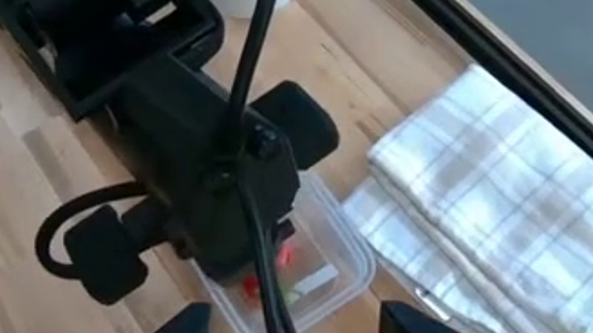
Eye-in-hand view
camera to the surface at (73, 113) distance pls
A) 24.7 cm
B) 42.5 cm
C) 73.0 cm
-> A
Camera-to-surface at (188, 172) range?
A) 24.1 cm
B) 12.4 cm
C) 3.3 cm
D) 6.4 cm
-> A
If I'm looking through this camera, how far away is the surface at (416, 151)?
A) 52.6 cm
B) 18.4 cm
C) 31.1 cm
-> A
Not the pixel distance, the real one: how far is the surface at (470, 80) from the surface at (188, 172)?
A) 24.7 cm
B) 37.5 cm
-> B
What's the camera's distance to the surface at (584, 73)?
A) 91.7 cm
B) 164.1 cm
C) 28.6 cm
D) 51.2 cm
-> B
